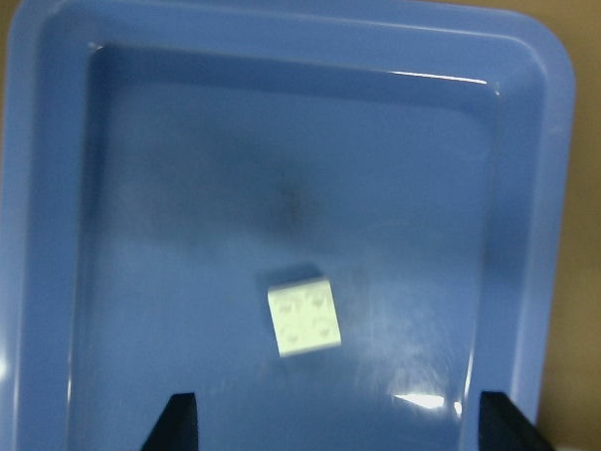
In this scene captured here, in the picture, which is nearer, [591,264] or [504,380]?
[504,380]

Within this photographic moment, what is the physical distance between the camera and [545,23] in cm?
24.7

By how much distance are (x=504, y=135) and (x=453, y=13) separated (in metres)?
0.069

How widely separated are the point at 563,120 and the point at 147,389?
251 mm

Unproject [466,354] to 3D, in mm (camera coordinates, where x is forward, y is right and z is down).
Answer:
(253, 91, 71)

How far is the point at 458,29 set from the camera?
0.710ft

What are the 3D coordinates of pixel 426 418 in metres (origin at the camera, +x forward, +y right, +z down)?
(0.253, 0.070, 0.107)

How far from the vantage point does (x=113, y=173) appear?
241 millimetres

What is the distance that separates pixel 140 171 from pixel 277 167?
0.233ft

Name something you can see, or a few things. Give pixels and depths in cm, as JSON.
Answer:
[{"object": "block", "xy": [304, 316], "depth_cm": 22.7}]

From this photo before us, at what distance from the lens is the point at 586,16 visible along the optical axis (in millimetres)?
248

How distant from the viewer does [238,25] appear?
223 millimetres

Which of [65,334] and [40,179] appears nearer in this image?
[40,179]

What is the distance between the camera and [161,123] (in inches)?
9.50

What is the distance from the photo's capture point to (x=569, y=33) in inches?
9.75

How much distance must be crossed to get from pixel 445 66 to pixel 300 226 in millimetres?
111

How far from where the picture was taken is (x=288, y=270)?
0.810 ft
